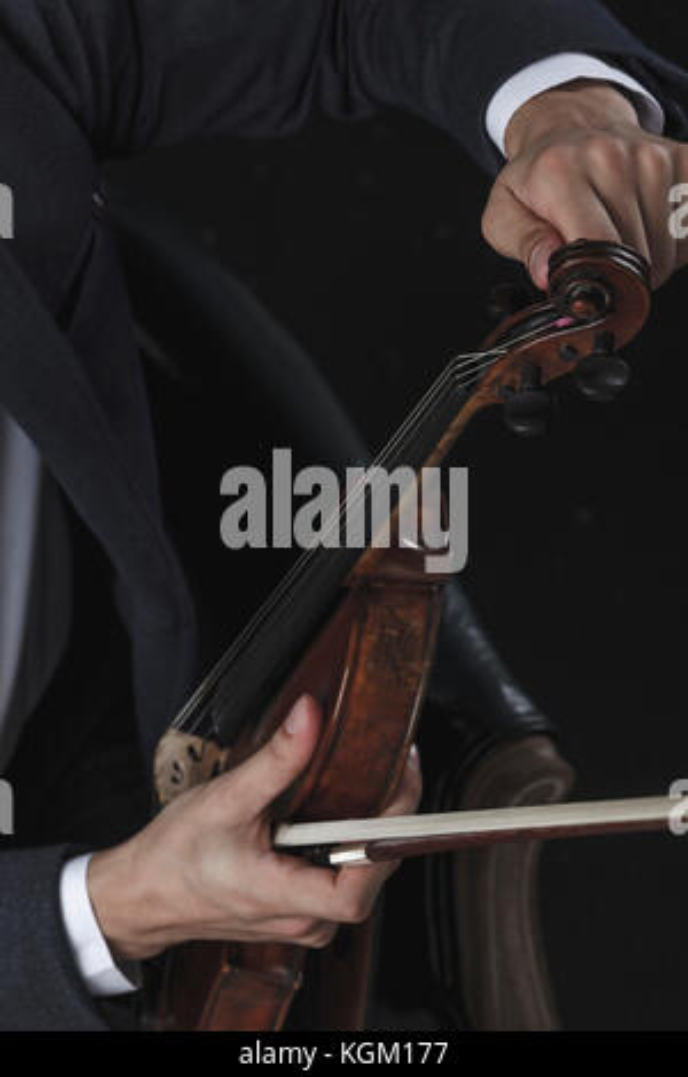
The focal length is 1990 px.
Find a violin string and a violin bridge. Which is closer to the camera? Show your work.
Violin string: pixel (462, 379), depth ≈ 101.4 cm
Violin bridge: pixel (186, 764), depth ≈ 116.6 cm
Compare the depths: 101.4 < 116.6
Closer: violin string
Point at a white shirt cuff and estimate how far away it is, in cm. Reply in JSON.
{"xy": [560, 76], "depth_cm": 106.7}
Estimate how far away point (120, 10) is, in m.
1.193
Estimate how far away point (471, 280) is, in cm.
166.0
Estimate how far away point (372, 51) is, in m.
1.216
